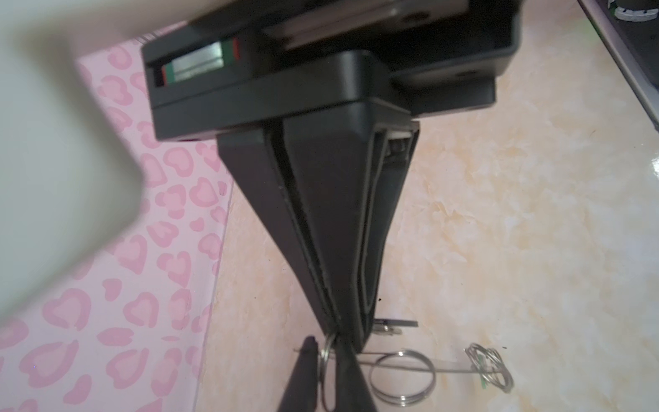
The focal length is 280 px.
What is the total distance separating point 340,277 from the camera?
83mm

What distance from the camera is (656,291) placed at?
240mm

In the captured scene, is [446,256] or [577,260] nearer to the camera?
[577,260]

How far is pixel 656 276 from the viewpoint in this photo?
0.242 meters

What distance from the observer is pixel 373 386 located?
35.4 cm

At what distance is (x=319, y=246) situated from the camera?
7.9cm

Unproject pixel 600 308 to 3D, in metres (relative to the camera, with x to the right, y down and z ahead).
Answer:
(0.238, 0.084, 0.256)

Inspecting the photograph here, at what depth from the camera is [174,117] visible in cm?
7.8

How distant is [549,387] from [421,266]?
15.1cm

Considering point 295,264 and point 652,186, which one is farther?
point 652,186

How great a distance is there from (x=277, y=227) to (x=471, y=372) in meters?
0.310

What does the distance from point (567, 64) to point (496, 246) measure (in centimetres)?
22.1

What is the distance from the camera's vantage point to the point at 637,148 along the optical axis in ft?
0.893

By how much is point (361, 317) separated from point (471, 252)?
0.919 ft

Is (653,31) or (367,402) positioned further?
(653,31)

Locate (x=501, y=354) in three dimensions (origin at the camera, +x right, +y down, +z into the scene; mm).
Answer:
(170, 136, 289)

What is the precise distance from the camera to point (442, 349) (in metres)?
0.322
